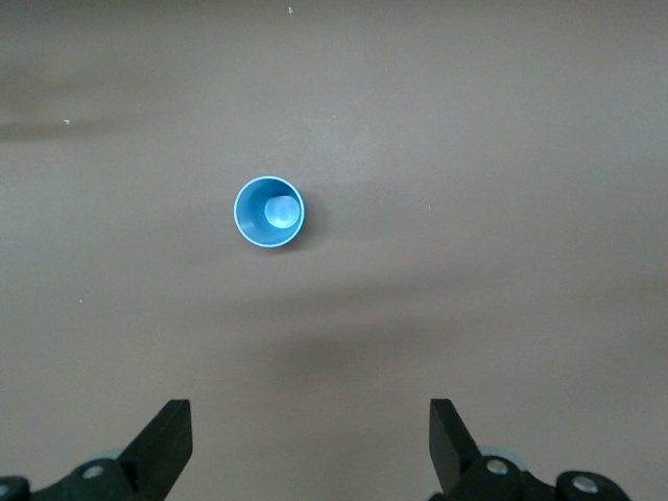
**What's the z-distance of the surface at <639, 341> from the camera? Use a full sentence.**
The range from the camera to the surface at <639, 341> is 0.58 metres.

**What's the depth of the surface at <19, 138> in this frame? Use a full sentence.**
The surface at <19, 138> lies at roughly 0.55 metres from the camera.

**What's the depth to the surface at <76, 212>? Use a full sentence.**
The surface at <76, 212> sits 0.56 metres from the camera.

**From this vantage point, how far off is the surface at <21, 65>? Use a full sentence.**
From the viewpoint of this photo, the surface at <21, 65> is 0.54 metres away.

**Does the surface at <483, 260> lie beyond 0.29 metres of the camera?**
yes

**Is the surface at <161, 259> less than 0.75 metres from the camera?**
yes

